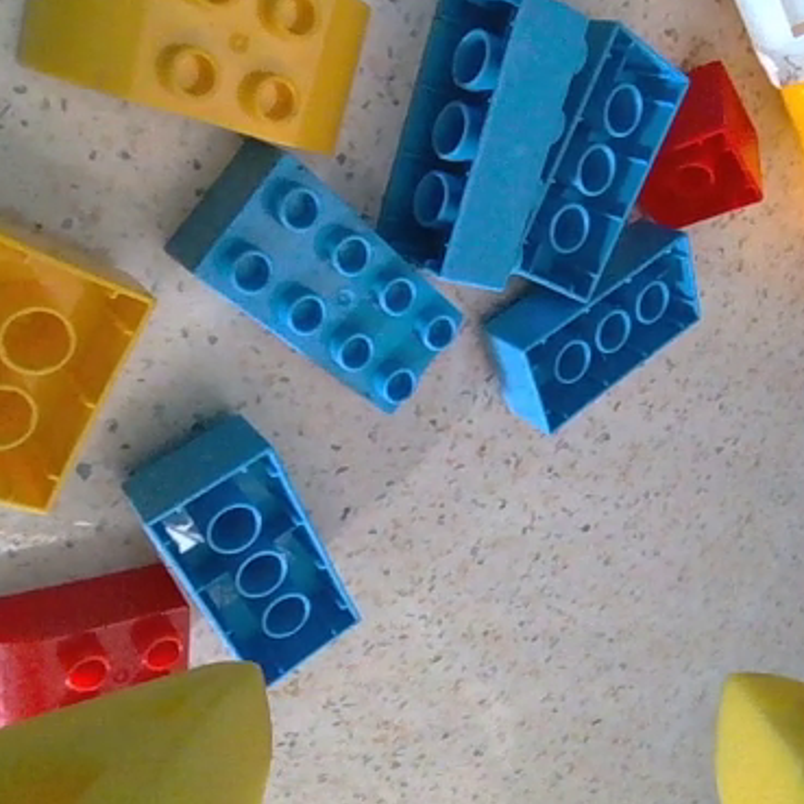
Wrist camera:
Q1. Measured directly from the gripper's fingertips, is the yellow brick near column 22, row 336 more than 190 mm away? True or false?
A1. False.

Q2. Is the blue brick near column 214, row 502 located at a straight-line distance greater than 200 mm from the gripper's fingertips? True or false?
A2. False.

